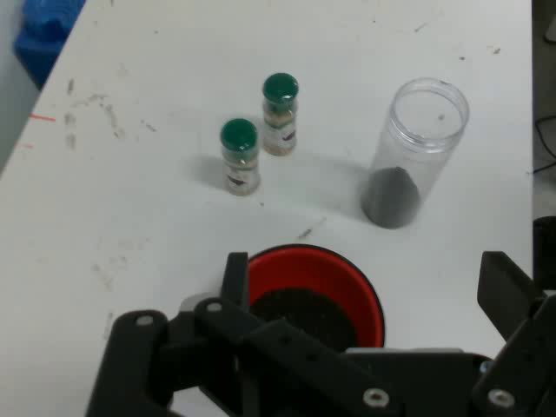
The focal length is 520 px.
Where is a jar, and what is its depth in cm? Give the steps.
Pixel: (281, 89)
Edge pixels: (264, 114), (295, 114)
Size in pixels = 295 - 264 = 31 px
True size ~ 3.3 cm
Depth = focal length * true size / size in pixels = 520 * 3.3 / 31 = 55.4 cm
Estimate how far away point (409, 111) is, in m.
0.441
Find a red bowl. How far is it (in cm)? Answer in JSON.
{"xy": [307, 267], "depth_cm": 51.2}
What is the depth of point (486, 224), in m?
0.572
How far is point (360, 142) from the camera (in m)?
0.619
